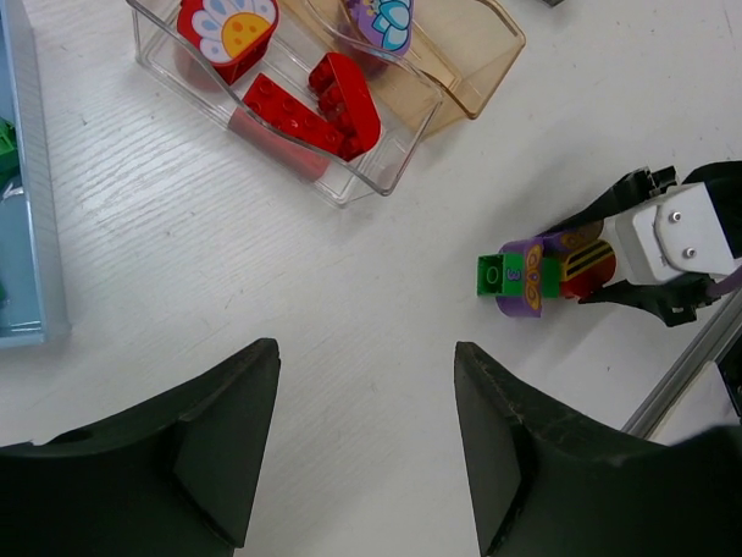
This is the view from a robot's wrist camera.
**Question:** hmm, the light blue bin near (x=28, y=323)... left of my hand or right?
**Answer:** Left.

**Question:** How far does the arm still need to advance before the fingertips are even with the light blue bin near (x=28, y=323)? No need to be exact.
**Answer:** 6 centimeters.

